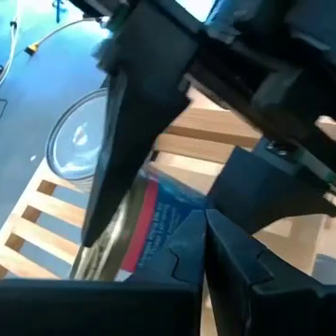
Operator: How far into the scene is the gold lid at [104, 256], counting from the camera? Answer in feet. Number only.
Robot: 0.4
Operator: How far is it from the gold lid at [104, 256] over to the surface at [51, 192]? Answer in feet. Number only.
Robot: 0.6
Operator: Looking at this photo, is the surface at [3, 40] farther from the camera than the surface at [185, 251]?
Robot: yes
Operator: Where along the depth axis is the surface at [11, 136], counting from the camera? Answer in feet. Number only.
Robot: 7.0
Operator: Quick one: depth of the surface at [5, 204]? Answer in feet. Number only.
Robot: 5.9
